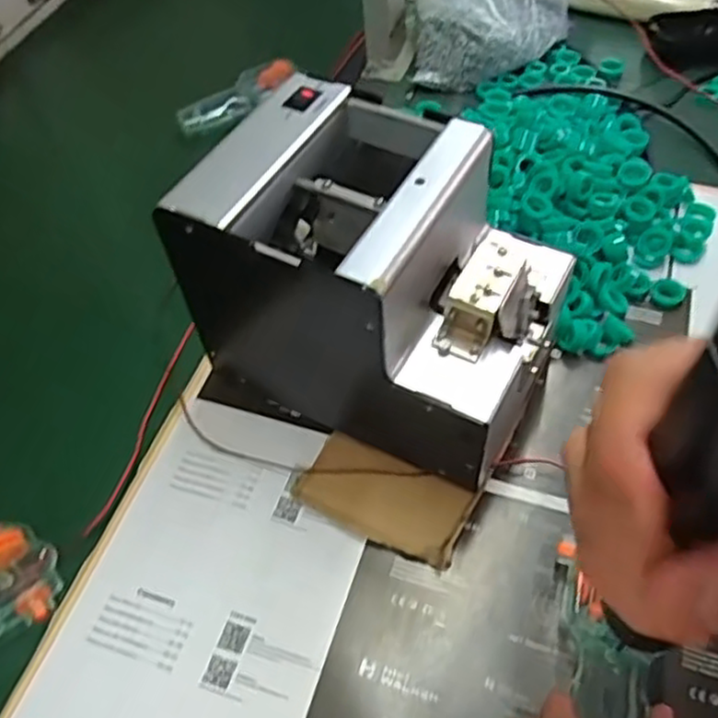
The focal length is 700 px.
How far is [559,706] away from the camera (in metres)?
0.315

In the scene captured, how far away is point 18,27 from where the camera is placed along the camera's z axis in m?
0.769

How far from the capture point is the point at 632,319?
474 mm

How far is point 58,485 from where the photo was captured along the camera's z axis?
923mm

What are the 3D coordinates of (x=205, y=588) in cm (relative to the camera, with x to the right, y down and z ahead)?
(-8.2, 12.3, 37.6)

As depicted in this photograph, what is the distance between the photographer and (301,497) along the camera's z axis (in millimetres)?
399

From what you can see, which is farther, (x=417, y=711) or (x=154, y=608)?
(x=154, y=608)

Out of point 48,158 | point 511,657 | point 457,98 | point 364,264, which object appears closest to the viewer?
point 364,264

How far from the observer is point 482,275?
1.168 feet

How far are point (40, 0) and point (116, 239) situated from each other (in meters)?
0.274

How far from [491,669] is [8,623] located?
250 mm

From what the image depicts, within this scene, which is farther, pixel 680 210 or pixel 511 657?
pixel 680 210

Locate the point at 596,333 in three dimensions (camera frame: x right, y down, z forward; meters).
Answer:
(0.152, -0.016, 0.448)

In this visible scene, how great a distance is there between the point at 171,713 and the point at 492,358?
23.8 centimetres

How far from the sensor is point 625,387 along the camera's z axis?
0.181 metres

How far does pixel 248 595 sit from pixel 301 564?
31 mm

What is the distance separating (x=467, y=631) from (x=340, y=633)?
0.212ft

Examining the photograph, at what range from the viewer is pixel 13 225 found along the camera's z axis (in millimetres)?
846

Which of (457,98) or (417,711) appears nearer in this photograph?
(417,711)

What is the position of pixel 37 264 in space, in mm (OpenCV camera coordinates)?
(-396, -116, 876)

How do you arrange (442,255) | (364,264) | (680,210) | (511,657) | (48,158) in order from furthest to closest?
(48,158) → (680,210) → (442,255) → (511,657) → (364,264)

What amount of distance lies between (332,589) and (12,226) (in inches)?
26.78

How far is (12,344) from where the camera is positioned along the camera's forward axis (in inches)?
34.76
